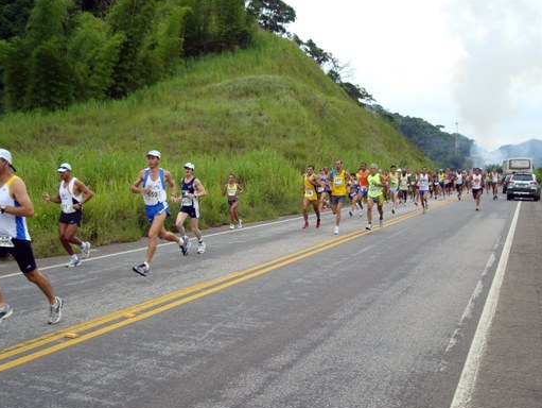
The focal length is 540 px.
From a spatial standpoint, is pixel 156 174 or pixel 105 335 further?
pixel 156 174

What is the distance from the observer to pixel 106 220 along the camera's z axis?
1325 cm

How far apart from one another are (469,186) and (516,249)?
4196 centimetres

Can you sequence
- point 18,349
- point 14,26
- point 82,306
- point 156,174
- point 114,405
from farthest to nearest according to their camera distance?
point 14,26, point 156,174, point 82,306, point 18,349, point 114,405

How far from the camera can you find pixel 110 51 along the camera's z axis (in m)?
36.0

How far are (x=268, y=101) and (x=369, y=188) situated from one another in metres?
27.0

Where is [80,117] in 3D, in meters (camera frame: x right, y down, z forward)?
(-12.58, -5.70, 35.37)

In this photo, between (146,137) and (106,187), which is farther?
(146,137)

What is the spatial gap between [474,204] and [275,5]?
50866 mm

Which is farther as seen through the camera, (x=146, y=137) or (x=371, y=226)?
(x=146, y=137)

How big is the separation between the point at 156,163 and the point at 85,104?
30.2 m

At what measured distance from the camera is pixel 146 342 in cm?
520

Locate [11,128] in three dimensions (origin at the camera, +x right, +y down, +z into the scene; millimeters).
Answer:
(-15836, -4623, 32694)

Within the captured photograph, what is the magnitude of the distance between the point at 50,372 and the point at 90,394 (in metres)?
0.63

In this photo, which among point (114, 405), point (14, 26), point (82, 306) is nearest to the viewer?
point (114, 405)

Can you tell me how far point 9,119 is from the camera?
3388 cm

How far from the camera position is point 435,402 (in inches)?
159

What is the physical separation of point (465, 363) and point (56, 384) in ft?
11.4

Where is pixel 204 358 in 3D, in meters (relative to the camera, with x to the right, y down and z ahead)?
(-0.60, 1.37, 4.80)

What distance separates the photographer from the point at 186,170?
11.2m

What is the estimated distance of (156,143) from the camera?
32758 mm

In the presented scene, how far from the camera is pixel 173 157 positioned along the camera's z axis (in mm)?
29880

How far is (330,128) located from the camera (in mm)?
45085
